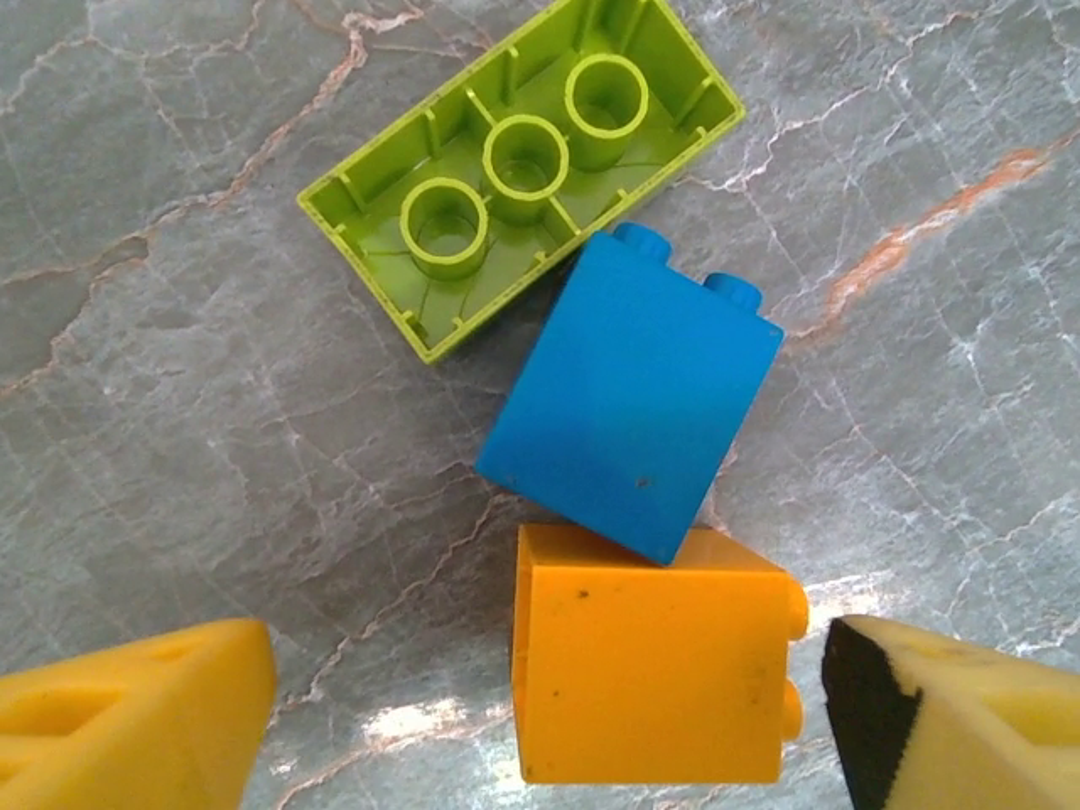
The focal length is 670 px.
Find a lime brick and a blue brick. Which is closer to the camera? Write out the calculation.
Lime brick: pixel (523, 169), depth ≈ 11.8 cm
Blue brick: pixel (633, 414), depth ≈ 9.4 cm
Compare the depths: 9.4 < 11.8
Closer: blue brick
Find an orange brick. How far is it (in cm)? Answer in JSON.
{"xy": [650, 675], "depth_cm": 9.4}
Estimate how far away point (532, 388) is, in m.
0.092
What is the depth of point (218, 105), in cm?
11.9
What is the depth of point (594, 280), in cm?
9.3
